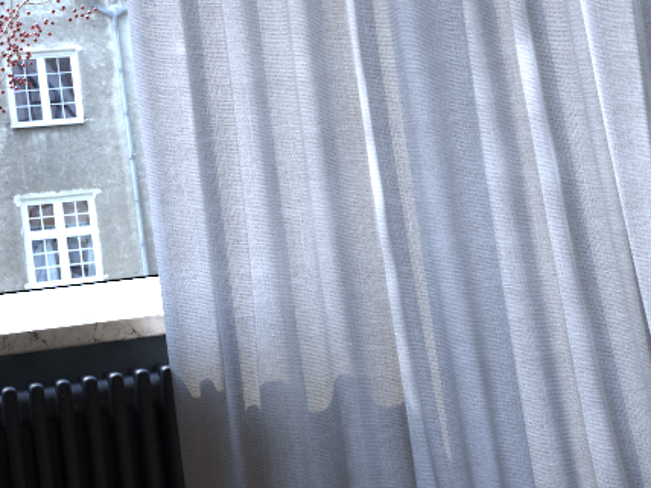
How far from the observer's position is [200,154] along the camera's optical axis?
94.0 inches

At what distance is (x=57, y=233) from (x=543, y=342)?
996 millimetres

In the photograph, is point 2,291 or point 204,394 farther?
point 2,291

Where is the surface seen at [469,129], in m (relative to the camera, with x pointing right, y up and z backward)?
(0.27, 0.21, -2.49)

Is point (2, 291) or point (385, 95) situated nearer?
point (385, 95)

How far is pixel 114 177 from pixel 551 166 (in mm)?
886

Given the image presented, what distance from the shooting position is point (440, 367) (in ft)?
8.07

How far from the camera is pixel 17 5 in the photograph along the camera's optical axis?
104 inches

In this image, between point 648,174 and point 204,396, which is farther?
point 648,174

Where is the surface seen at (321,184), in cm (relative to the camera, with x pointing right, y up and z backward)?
(-1, 11, -248)

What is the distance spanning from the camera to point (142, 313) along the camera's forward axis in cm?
275

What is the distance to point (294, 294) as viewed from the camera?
241 centimetres

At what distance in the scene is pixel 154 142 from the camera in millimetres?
2402

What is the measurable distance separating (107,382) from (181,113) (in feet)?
1.64

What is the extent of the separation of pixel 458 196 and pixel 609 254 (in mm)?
314

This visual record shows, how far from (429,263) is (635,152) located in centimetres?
50

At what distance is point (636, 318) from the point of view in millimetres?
2592

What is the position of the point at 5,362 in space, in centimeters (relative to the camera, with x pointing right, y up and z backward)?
(-59, -22, -249)

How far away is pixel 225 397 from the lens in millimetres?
2412

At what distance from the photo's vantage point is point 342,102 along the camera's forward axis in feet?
8.02

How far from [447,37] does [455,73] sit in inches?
2.8
